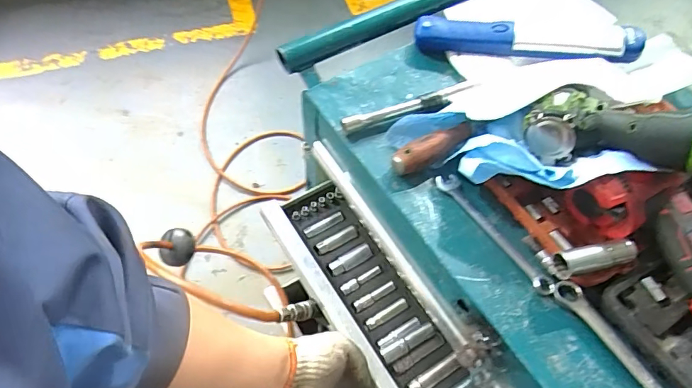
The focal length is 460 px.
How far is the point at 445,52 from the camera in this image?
58.4 cm

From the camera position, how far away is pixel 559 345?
0.431 m

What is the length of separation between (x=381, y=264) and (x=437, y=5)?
37.0 cm

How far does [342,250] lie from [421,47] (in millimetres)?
298

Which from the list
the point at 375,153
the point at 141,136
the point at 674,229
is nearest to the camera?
the point at 674,229

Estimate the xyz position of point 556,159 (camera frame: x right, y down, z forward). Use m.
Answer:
(0.212, -0.035, 0.460)

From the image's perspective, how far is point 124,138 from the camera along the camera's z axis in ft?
5.346

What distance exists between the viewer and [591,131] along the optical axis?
17.13 inches

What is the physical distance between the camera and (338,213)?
0.679 meters

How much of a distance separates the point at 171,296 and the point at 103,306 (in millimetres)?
142

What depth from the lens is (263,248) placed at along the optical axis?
1.459 meters

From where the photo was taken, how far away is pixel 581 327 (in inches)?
17.28

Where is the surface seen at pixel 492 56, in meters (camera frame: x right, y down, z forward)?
(0.182, -0.171, 0.570)

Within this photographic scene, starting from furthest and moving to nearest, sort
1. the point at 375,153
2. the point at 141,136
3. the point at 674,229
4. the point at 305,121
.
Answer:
the point at 141,136 → the point at 305,121 → the point at 375,153 → the point at 674,229

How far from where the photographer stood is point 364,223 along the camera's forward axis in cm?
66.2

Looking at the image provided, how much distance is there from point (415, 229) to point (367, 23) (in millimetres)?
303

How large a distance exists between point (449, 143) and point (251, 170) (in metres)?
1.134

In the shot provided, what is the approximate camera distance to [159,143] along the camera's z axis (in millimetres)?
1619

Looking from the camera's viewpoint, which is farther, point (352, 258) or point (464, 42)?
point (352, 258)

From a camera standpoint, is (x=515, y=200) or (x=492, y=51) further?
(x=492, y=51)

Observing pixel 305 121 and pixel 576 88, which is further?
pixel 305 121

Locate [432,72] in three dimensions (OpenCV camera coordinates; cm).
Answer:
(11.1, -15.6, 58.9)

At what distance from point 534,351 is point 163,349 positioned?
1.075 ft
